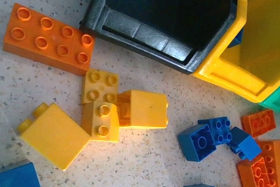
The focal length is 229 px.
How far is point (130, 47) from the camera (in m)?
0.199
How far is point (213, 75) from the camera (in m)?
0.241
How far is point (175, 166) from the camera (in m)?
0.252
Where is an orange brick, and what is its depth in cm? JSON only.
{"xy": [50, 38], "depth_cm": 17.3}
